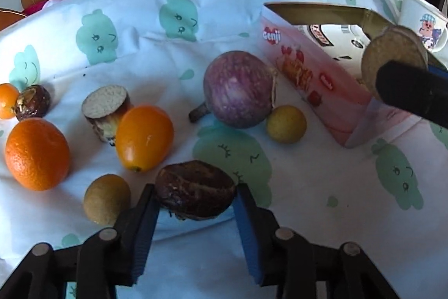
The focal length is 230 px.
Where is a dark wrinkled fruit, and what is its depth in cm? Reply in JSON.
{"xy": [194, 190], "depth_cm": 9.4}
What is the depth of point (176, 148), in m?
0.148
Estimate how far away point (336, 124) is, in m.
0.141
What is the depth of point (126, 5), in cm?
21.4
